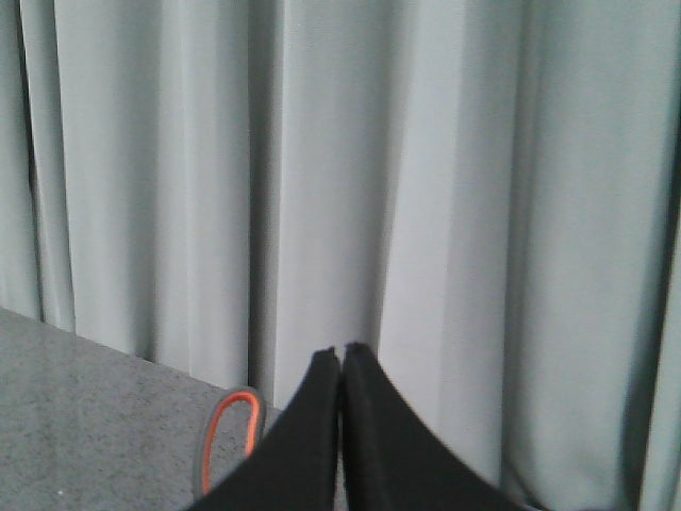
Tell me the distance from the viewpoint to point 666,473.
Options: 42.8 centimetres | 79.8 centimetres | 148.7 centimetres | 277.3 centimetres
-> 42.8 centimetres
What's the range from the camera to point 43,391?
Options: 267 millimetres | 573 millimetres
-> 573 millimetres
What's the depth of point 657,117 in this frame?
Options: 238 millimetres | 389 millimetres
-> 389 millimetres
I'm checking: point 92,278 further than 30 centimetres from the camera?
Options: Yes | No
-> Yes
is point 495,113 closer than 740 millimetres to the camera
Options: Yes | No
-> Yes
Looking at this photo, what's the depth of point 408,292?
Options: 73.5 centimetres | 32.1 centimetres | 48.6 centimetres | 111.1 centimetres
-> 48.6 centimetres
